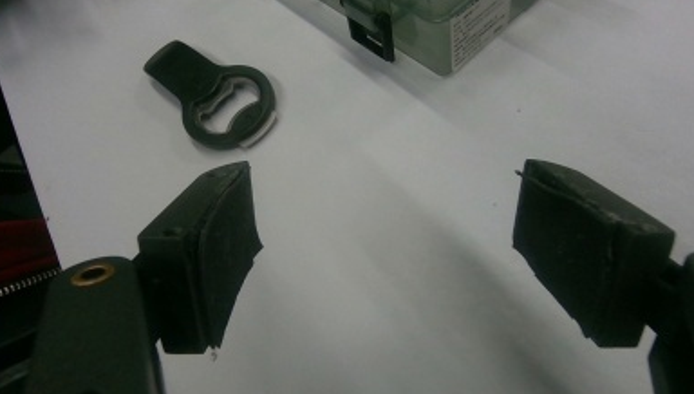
Estimate how far from the lens the spot at pixel (x=682, y=75) is.
A) 14 cm
B) 8 cm
-> A) 14 cm
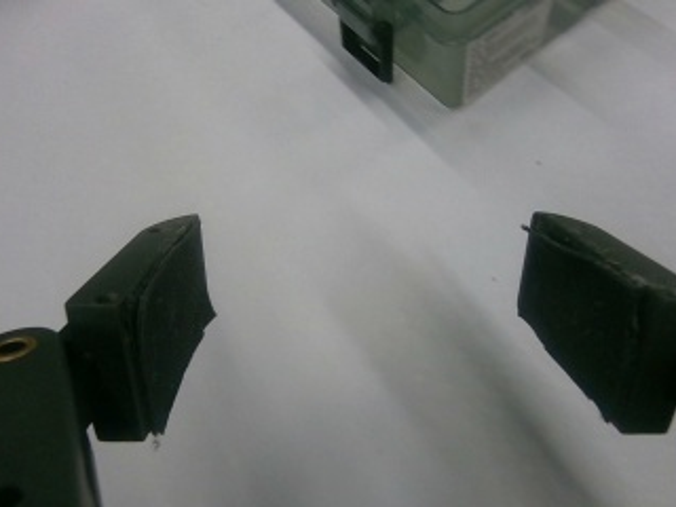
Estimate how far from the lens the spot at pixel (x=436, y=85) is.
A) 16 cm
B) 23 cm
-> A) 16 cm
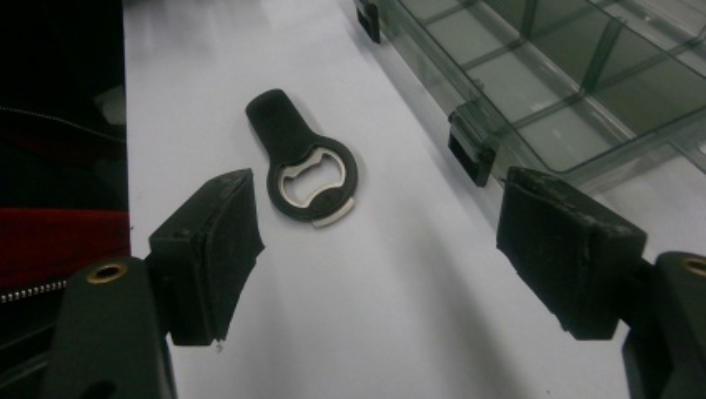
Estimate how far from the lens the spot at pixel (x=75, y=152) is.
A) 37 cm
B) 66 cm
-> A) 37 cm
